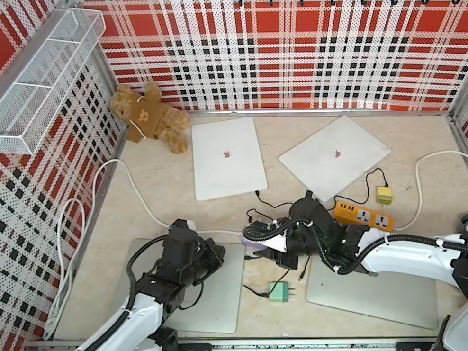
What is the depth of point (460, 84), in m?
1.182
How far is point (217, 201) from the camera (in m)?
1.010
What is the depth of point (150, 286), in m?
0.627
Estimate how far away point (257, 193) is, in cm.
102.5
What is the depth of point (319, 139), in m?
1.156
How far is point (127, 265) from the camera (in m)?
0.719
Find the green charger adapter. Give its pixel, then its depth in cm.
(281, 291), 82.7 cm
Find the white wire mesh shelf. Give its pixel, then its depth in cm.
(26, 106), 72.5 cm
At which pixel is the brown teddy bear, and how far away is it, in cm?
(145, 115), 111.7 cm
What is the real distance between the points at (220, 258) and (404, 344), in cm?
45.1
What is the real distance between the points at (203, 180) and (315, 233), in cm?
49.5
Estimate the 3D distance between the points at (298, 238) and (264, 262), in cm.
22.0
